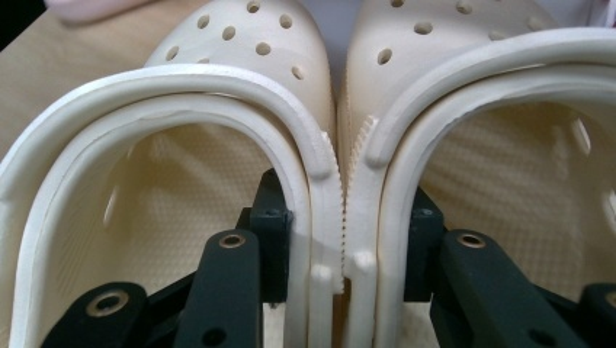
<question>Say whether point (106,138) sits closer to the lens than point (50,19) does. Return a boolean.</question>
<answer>True</answer>
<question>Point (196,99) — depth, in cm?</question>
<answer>Approx. 7.9cm</answer>
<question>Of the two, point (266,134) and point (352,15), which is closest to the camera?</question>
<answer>Point (266,134)</answer>
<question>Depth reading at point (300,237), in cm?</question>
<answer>Approx. 7.8cm</answer>
